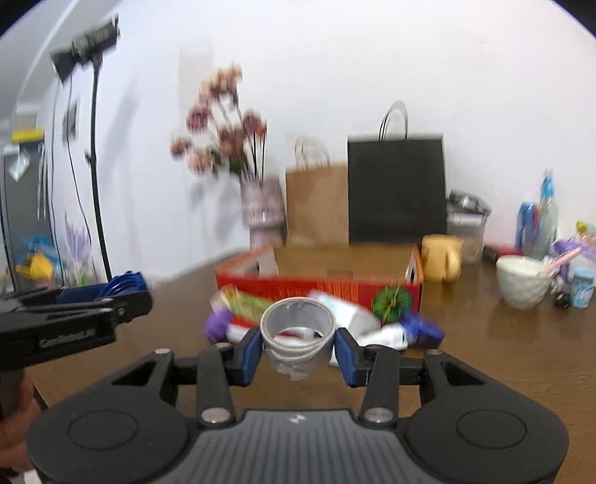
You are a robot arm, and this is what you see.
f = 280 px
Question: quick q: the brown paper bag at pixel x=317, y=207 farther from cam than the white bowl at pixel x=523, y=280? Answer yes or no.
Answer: yes

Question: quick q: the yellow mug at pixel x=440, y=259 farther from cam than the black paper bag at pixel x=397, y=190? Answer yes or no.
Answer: no

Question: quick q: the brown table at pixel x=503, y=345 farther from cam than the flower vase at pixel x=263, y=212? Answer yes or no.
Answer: no

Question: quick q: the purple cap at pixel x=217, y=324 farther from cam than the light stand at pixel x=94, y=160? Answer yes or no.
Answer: no

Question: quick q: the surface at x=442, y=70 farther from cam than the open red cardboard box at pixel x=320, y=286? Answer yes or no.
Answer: yes

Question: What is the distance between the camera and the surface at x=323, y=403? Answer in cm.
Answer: around 25.1cm

